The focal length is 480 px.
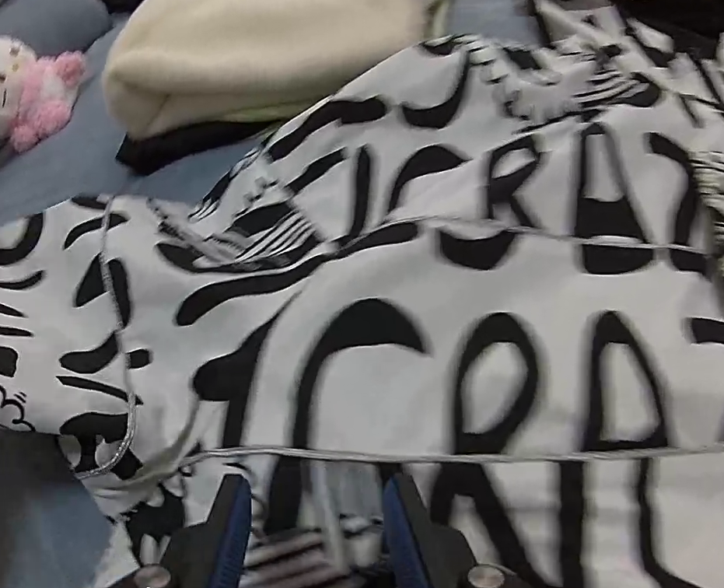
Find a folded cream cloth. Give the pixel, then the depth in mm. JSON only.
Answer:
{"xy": [253, 47], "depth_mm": 312}

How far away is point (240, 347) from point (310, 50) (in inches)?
8.68

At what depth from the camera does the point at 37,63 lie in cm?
50.2

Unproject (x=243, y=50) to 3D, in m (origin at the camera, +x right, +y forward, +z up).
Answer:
(-0.082, 0.313, 0.184)

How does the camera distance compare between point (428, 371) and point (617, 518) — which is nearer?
point (617, 518)

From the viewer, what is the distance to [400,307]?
19.2 centimetres

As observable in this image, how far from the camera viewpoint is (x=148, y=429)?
16.7 centimetres

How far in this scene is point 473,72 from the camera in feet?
0.866

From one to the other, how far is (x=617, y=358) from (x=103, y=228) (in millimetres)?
264

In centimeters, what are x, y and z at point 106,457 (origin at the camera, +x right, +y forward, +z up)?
(-10.1, 16.1, -6.3)

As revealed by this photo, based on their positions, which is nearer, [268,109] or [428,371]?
[428,371]

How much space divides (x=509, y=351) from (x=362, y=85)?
18.5cm

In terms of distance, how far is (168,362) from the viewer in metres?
0.191

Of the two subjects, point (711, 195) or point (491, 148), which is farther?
point (491, 148)

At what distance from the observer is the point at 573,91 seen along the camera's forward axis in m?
0.256

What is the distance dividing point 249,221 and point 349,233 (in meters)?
0.058

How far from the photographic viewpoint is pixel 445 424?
0.169 meters

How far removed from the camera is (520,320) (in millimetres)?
188
